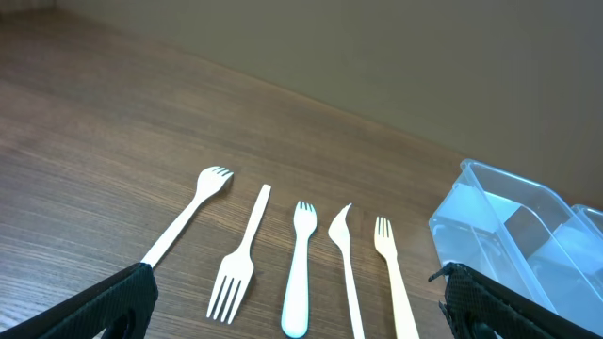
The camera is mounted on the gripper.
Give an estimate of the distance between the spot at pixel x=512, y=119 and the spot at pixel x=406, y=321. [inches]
19.4 inches
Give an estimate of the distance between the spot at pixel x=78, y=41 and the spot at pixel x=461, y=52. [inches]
25.6 inches
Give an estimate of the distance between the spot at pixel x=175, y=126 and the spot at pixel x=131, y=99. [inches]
3.2 inches
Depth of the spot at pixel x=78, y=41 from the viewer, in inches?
19.8 inches
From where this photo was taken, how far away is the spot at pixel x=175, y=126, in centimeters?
40.6 centimeters
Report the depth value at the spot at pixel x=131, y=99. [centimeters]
42.2 centimeters
